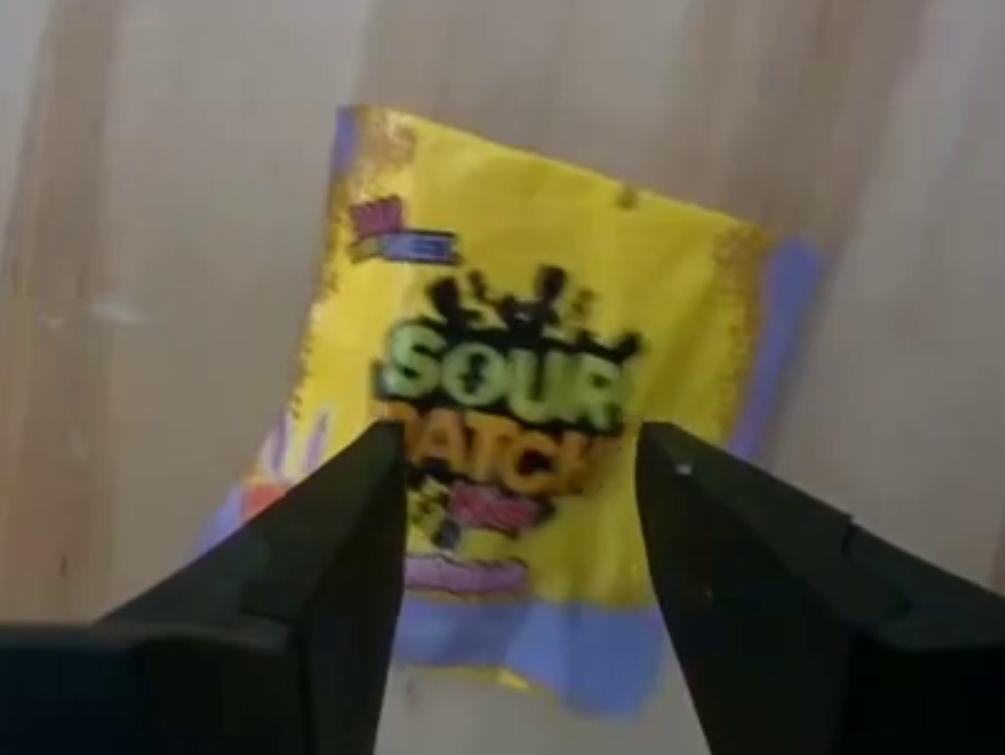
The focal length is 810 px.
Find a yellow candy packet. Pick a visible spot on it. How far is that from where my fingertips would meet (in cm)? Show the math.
Where the fingertips would meet: at (526, 456), depth ~ 11.0 cm
Yellow candy packet: at (552, 309), depth ~ 10.9 cm
Ahead = object depth - fingertip depth = 10.9 - 11.0 = -0.1 cm
Right of the fingertips ~ 0.3 cm
Down from the fingertips ~ -2.0 cm
Total distance = sqrt(ahead**2 + right**2 + down**2) = sqrt((-0.1)**2 + 0.3**2 + (-2.0)**2) = 2.0 cm
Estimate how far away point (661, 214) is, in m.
0.109
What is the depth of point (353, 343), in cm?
11.2
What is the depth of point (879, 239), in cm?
12.1
